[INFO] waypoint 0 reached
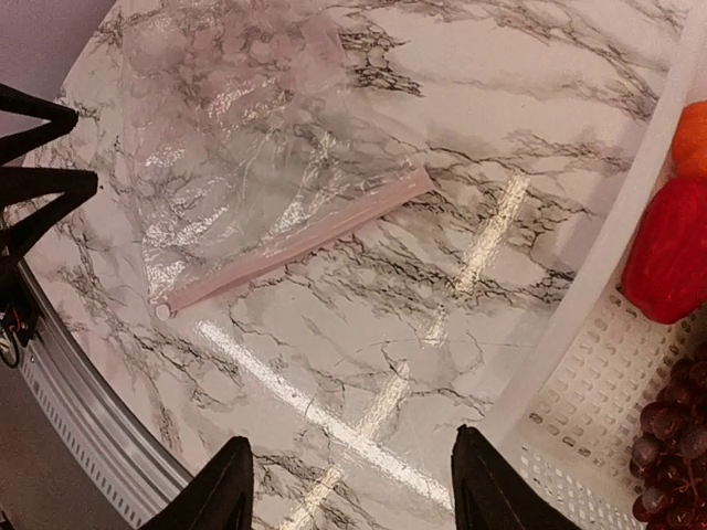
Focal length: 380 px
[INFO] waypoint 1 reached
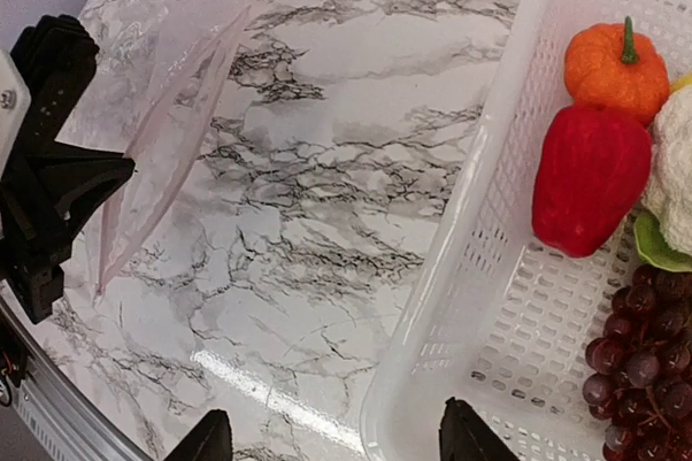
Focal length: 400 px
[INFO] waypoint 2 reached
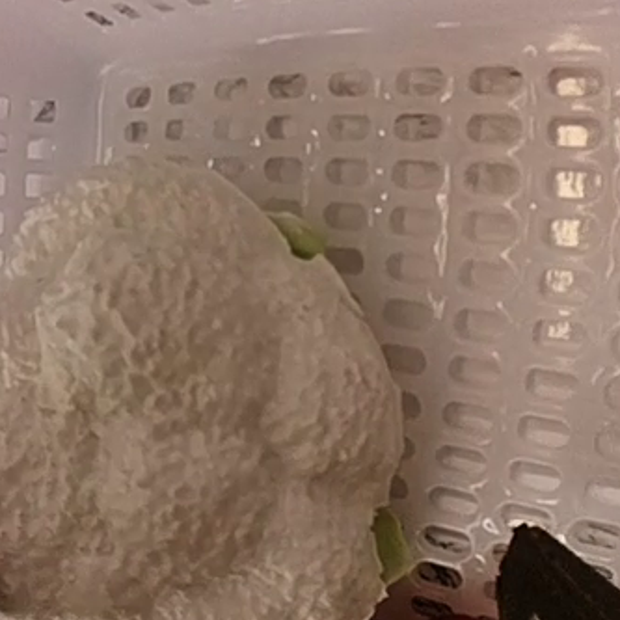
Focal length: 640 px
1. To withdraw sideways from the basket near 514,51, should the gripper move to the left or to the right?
left
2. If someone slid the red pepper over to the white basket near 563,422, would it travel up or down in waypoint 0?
down
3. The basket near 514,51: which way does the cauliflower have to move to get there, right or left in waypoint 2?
right
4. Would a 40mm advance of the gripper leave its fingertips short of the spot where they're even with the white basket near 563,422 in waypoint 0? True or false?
True
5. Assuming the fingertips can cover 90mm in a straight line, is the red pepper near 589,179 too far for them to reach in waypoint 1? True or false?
True
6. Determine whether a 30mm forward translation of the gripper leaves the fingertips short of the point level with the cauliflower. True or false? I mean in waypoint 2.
False
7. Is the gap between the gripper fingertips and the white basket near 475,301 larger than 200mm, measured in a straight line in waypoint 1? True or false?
False
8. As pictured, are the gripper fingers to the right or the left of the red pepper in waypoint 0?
left
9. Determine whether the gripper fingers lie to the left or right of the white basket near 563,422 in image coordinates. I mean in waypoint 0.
left
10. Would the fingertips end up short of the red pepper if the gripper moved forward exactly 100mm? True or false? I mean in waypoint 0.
False
